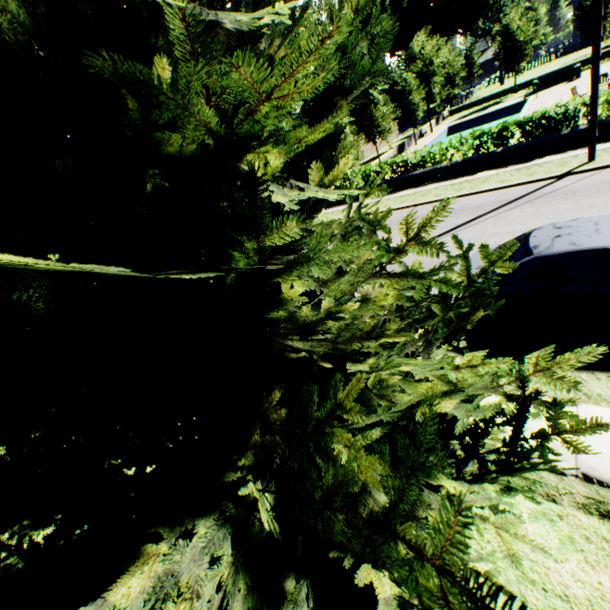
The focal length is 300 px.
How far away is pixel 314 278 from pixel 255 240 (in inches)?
62.5

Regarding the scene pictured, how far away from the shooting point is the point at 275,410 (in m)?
1.64

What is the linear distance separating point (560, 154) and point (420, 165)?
21.3 ft

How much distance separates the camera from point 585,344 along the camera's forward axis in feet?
16.7

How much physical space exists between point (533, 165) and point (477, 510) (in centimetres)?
1492

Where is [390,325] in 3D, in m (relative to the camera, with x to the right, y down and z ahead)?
(0.64, 0.15, 2.27)

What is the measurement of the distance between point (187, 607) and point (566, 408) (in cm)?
527

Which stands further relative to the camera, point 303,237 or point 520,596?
point 520,596

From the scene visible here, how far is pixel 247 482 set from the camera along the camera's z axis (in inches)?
66.7

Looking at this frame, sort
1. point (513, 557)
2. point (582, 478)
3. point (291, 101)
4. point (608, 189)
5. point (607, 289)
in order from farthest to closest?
point (608, 189) → point (607, 289) → point (582, 478) → point (513, 557) → point (291, 101)

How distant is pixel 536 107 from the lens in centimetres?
2439

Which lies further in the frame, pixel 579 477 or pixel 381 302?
pixel 579 477

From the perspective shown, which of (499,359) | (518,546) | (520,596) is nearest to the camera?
(499,359)

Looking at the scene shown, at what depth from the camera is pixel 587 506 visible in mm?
3453

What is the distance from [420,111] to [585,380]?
3177cm

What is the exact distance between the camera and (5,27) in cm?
102

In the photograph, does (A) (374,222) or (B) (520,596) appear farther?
(B) (520,596)

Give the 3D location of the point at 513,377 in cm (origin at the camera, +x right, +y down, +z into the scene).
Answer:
(134, 47, 197)

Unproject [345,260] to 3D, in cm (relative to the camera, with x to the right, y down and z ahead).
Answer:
(37, -40, 277)

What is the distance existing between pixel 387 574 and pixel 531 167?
1640 cm

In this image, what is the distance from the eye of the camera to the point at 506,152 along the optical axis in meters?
14.6

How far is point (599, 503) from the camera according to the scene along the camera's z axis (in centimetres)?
341

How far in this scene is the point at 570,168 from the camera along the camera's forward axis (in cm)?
1144
